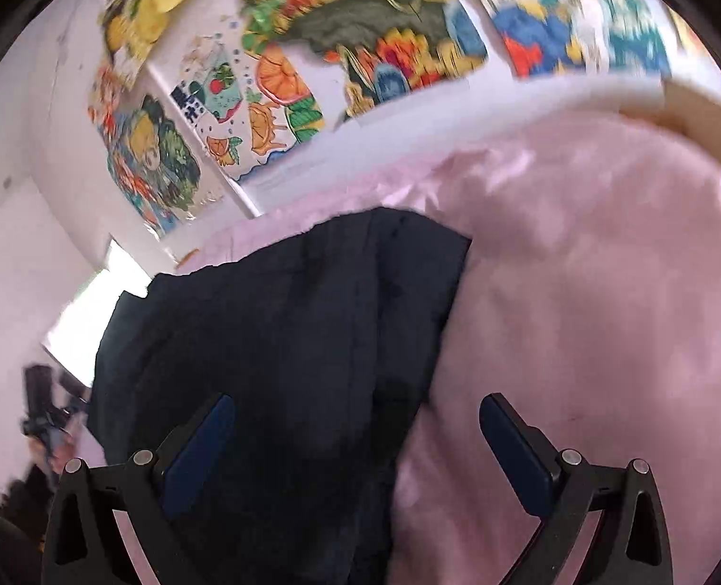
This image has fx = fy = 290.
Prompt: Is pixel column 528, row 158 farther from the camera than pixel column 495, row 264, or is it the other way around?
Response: pixel column 528, row 158

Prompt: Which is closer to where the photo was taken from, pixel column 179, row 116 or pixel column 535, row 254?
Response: pixel column 535, row 254

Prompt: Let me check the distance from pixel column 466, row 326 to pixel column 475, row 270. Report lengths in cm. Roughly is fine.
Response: 4

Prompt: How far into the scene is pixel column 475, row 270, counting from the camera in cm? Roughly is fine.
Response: 17

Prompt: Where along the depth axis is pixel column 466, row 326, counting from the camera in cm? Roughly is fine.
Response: 15

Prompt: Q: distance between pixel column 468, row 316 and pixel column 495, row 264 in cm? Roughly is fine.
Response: 4

